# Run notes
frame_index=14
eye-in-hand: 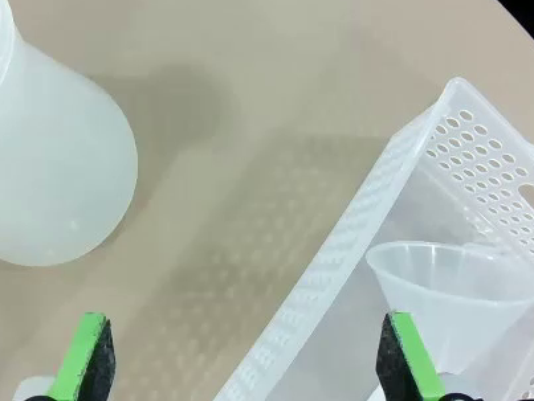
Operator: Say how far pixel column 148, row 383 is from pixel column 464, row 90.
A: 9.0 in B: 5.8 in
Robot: A
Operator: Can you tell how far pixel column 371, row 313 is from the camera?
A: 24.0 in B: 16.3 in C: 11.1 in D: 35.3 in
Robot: C
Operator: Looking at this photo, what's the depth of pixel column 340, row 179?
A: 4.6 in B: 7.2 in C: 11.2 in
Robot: C
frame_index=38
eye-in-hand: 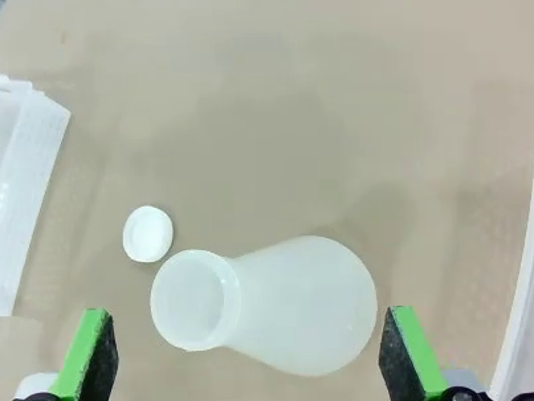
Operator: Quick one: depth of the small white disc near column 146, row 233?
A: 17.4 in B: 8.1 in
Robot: A
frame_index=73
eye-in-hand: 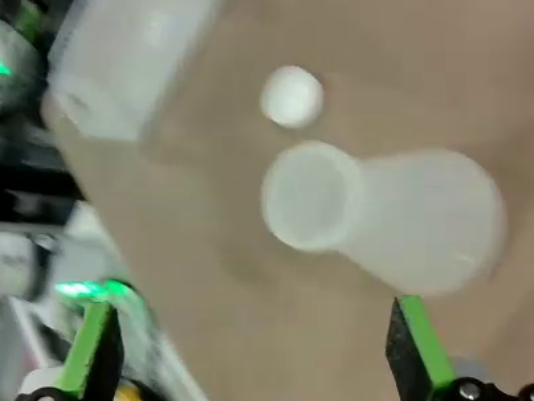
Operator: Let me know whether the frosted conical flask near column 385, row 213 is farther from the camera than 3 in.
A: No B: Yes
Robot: B
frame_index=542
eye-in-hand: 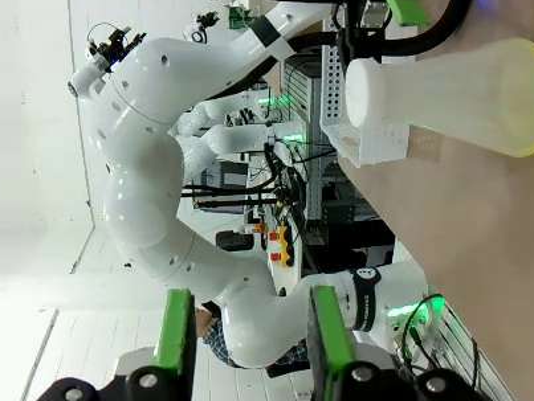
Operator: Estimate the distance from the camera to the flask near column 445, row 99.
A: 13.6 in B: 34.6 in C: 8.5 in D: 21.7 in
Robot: A
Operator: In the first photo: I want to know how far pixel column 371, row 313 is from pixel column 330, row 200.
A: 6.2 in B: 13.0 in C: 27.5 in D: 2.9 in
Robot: D
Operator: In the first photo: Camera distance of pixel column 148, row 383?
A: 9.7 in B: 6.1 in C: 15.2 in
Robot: A
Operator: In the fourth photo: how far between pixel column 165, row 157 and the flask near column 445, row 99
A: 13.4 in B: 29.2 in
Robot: A
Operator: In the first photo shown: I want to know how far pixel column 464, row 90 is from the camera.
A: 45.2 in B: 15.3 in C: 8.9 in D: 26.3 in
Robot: C
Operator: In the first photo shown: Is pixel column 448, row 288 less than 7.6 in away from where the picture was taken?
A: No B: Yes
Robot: A
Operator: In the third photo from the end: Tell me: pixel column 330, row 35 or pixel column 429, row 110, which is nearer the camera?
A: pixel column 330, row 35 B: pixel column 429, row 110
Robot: B
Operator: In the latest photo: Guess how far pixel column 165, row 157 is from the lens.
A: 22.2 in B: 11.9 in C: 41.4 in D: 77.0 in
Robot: A
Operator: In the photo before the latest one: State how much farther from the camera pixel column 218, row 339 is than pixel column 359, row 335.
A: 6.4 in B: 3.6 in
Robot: B
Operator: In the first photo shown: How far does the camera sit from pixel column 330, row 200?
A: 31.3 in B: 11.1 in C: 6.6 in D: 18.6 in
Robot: B
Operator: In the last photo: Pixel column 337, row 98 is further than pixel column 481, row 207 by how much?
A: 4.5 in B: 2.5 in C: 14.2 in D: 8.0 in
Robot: C
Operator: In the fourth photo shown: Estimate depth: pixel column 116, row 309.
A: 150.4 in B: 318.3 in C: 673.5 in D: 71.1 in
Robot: A
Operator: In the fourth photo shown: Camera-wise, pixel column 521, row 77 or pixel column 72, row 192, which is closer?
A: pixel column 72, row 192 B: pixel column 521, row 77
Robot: B
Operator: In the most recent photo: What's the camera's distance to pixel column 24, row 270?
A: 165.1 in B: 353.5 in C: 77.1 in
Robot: A
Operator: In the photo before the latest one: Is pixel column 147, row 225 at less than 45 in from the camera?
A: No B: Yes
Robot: B
